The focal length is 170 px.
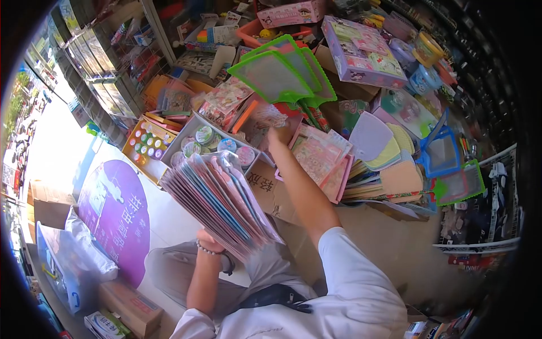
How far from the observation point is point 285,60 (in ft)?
1.167

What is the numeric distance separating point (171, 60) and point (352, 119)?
0.873m

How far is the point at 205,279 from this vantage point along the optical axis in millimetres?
345

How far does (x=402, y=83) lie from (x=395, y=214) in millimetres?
874

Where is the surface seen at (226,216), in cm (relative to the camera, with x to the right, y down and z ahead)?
(-6.3, 8.3, 28.0)

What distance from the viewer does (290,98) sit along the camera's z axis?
20.18 inches

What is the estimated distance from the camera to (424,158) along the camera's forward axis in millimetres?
428

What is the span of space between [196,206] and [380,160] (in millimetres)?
640

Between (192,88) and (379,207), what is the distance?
1264mm

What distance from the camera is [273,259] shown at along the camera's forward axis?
542 mm

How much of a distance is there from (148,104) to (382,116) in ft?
3.298

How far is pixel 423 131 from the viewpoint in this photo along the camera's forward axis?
563mm

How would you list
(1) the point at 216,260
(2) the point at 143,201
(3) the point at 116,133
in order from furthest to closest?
(2) the point at 143,201 → (3) the point at 116,133 → (1) the point at 216,260

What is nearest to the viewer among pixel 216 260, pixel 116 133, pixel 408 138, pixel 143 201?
pixel 216 260

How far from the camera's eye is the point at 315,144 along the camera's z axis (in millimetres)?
625

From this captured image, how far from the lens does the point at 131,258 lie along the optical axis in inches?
30.34

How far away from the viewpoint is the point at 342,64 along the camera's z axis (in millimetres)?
373

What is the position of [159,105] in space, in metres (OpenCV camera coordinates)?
(-0.442, -0.260, 0.603)

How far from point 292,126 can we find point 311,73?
227 mm

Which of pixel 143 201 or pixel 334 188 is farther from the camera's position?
pixel 143 201

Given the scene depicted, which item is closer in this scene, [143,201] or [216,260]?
[216,260]

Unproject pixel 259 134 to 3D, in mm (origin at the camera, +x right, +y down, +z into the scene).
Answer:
(-17, -121, 637)
